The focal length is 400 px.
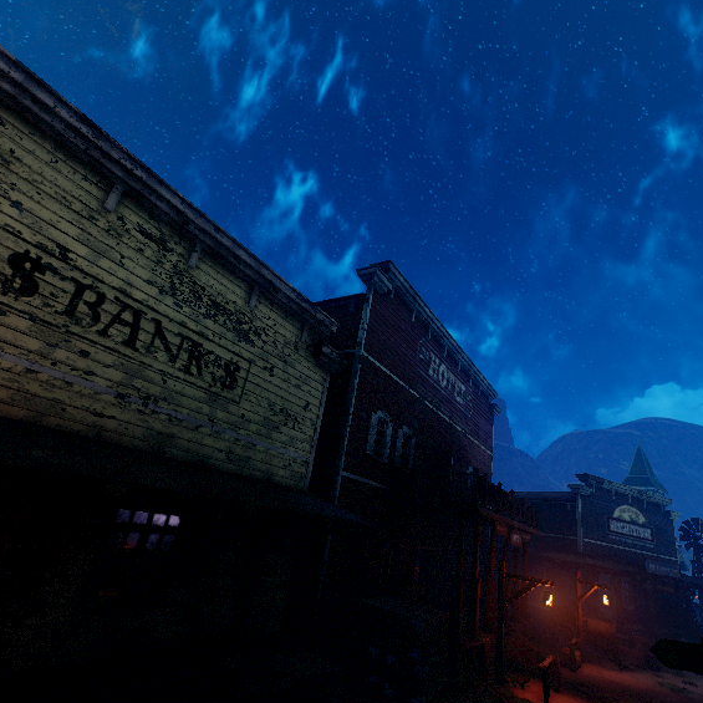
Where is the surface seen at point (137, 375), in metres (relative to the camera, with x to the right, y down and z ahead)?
(-3.80, 0.43, 7.05)

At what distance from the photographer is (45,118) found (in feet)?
19.9

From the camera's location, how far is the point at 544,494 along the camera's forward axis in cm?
2778

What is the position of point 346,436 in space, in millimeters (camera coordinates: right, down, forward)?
(-153, 2630, 12258)

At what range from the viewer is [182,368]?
778cm

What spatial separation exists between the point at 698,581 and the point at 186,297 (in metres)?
34.1

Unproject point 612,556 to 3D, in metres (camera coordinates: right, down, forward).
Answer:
(16.14, 12.71, 24.40)

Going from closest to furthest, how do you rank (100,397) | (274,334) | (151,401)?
(100,397), (151,401), (274,334)

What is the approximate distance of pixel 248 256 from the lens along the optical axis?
9045 millimetres

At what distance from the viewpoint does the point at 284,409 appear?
32.9 ft

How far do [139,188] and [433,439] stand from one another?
1466 centimetres

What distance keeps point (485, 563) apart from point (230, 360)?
20741 millimetres

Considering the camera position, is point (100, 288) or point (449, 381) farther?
point (449, 381)

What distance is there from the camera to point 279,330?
10.1 meters

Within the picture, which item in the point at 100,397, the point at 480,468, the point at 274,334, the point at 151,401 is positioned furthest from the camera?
the point at 480,468

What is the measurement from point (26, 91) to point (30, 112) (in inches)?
10.5

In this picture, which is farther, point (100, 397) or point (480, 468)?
point (480, 468)

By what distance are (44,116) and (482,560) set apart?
81.3 feet

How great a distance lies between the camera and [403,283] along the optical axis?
15860mm

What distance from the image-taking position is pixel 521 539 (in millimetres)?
16245

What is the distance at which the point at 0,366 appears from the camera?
5494 mm

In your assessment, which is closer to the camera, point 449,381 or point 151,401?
point 151,401

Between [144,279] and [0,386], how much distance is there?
279 centimetres
